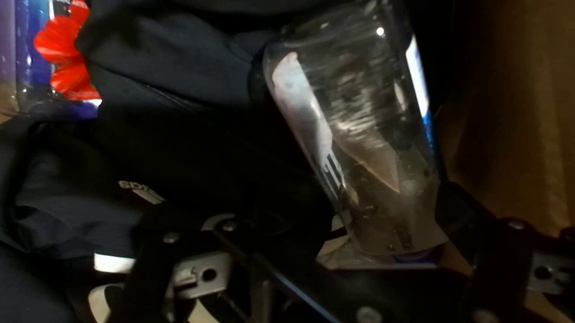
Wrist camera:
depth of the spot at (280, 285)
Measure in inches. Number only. 3.3
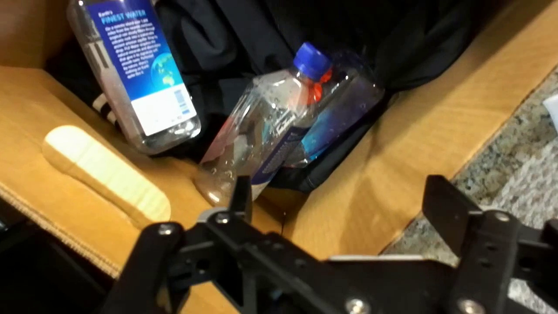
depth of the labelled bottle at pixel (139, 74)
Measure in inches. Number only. 11.1
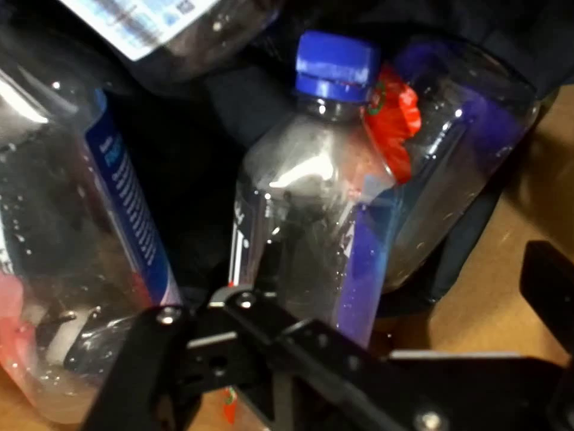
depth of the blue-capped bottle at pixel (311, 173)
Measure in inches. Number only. 6.3
